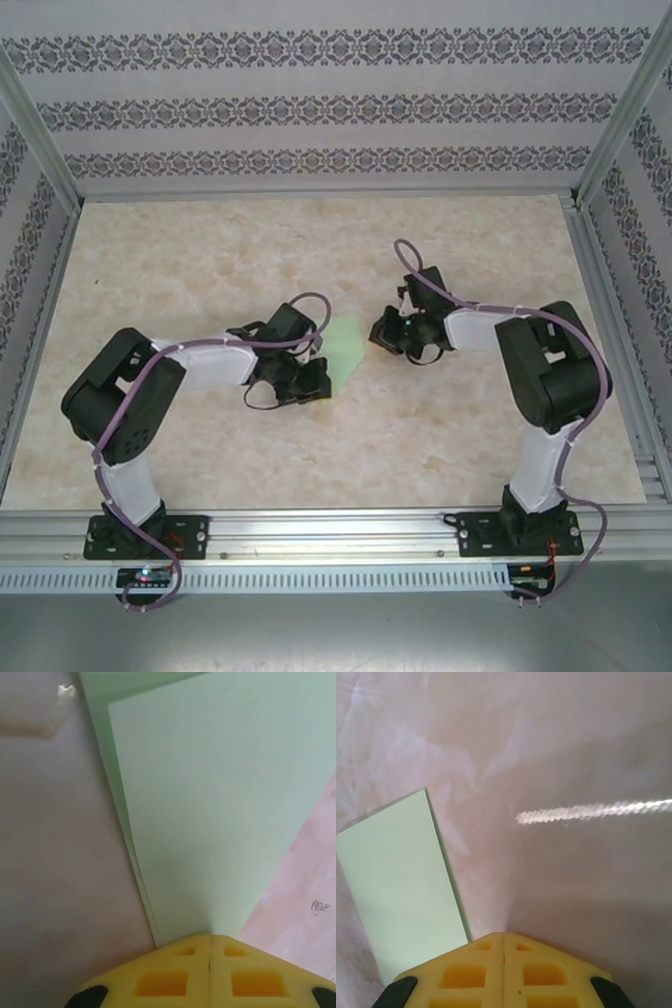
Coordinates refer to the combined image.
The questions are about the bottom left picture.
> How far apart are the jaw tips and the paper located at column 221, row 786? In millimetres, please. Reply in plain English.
roughly 48 millimetres
